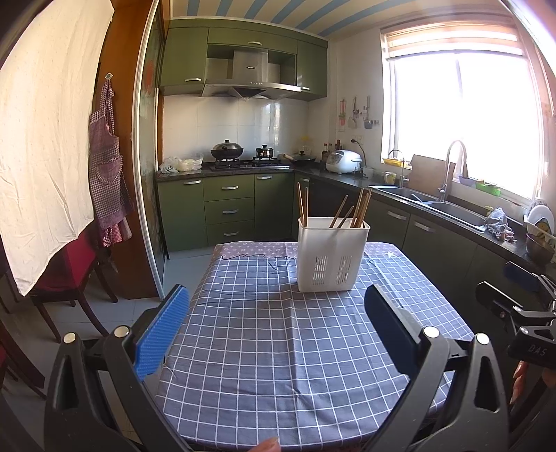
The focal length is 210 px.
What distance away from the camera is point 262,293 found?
17.89 inches

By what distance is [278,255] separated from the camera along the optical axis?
0.618m

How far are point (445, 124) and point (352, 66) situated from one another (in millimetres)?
1153

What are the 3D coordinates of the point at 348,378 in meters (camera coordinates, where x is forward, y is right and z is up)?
(0.254, 0.111, -0.231)

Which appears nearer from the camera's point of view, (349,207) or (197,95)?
(349,207)

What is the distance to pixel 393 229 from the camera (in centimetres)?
105.6

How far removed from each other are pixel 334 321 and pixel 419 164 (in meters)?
1.498

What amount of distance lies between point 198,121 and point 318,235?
2139 millimetres

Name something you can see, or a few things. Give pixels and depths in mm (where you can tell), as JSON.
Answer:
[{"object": "table", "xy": [278, 348], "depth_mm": 319}, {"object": "sink", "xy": [434, 205]}, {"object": "white plastic utensil holder", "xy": [332, 256], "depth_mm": 423}, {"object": "red chair", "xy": [66, 275]}]

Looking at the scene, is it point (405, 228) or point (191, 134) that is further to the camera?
point (191, 134)

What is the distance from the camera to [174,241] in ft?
5.993

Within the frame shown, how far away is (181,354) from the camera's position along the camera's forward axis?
0.935 ft

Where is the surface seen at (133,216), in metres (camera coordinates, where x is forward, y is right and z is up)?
(1.100, -0.872, 0.069)

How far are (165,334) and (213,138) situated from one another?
2.342 metres

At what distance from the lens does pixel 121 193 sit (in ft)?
3.291

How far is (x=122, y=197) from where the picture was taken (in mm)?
1020

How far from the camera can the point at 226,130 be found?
212.2cm

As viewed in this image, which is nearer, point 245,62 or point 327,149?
point 245,62
